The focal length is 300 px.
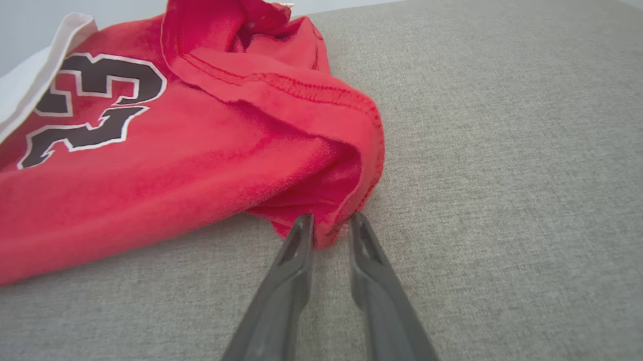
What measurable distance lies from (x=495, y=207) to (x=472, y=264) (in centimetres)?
3.0

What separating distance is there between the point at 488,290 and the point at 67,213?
0.179 meters

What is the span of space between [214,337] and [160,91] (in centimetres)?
17.7

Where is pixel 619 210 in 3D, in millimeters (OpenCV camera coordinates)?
(123, 12, 110)

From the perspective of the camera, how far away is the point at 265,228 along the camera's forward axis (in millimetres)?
131

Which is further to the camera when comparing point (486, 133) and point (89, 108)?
point (89, 108)

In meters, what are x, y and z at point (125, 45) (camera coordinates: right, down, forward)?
(-0.134, -0.092, 0.219)

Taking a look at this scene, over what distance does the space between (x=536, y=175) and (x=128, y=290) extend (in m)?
0.185

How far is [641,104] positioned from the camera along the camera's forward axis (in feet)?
0.491

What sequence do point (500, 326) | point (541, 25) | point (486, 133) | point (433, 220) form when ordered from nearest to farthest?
1. point (500, 326)
2. point (433, 220)
3. point (486, 133)
4. point (541, 25)

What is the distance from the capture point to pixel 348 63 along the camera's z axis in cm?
21.8

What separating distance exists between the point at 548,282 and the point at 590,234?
30 millimetres

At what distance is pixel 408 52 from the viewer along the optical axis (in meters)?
0.220

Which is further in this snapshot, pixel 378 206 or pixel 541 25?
pixel 541 25

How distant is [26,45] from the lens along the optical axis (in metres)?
0.553

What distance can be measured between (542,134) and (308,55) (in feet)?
0.498

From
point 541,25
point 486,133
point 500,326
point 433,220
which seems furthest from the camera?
point 541,25

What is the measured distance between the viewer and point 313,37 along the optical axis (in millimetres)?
232

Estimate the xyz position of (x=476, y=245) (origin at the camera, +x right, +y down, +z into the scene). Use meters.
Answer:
(0.062, 0.026, 0.111)

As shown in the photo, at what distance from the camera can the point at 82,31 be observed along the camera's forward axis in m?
0.202

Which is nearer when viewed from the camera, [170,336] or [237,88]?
[170,336]

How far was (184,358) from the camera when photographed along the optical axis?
3.98 inches

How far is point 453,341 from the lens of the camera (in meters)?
0.091
